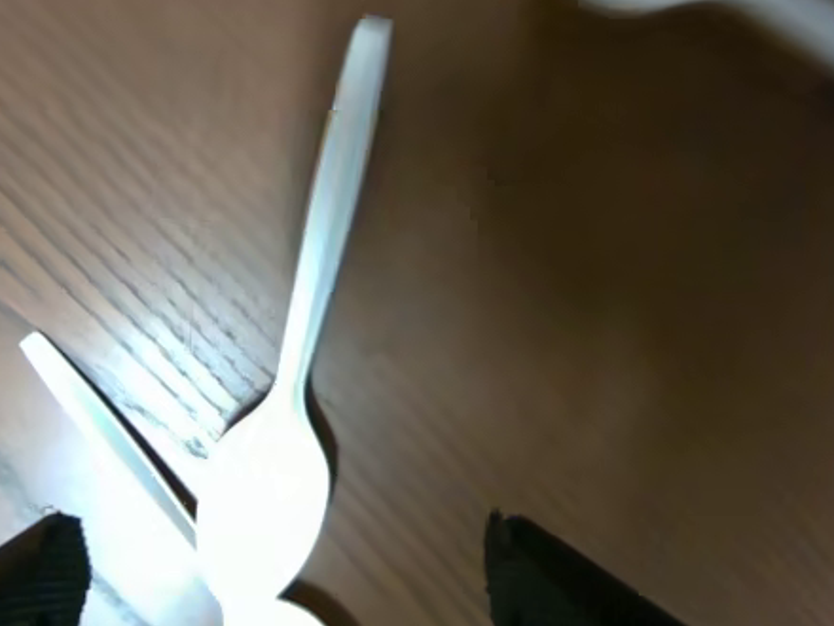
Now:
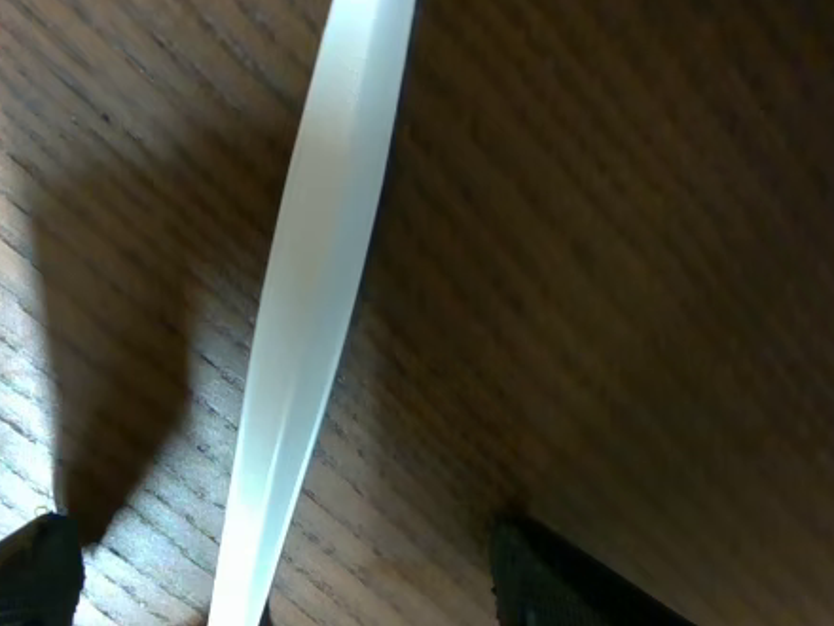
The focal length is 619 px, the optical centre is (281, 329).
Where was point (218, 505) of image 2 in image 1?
[285, 303]
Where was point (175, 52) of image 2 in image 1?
[280, 69]
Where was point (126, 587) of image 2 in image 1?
[230, 358]
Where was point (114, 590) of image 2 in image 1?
[223, 361]
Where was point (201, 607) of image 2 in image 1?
[271, 373]
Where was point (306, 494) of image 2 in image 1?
[331, 296]
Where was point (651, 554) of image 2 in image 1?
[519, 338]
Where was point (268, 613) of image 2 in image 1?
[308, 378]
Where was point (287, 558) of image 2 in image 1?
[320, 339]
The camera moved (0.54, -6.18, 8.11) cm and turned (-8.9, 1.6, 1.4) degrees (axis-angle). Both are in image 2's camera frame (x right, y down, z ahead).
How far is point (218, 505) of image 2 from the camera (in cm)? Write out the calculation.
Same point in image 1: (285, 303)
Lens distortion: small
With the camera's turn undone = (285, 303) rotated by (8.9, -1.6, -1.4) degrees = (266, 205)
Shift in y = 205 - 505 = -300 px
Pixels from centre = 205 - 329 = -124 px
Depth = (focal length * move down - pixels from centre * move ahead) / shift = (619 * (-6.18) - (-124) * 8.11) / (-300) = (-3825.42 - (-1005.64)) / (-300) = -2819.78 / (-300) = 9.4 cm
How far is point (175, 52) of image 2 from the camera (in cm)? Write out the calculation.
Same point in image 1: (280, 69)
Lens distortion: small
With the camera's turn undone = (280, 69) rotated by (8.9, -1.6, -1.4) degrees = (254, -53)
Shift in y = -53 - 52 = -105 px
Pixels from centre = -53 - 329 = -382 px
Depth = (focal length * move down - pixels from centre * move ahead) / shift = (619 * (-6.18) - (-382) * 8.11) / (-105) = (-3825.42 - (-3098.02)) / (-105) = -727.4 / (-105) = 6.9 cm
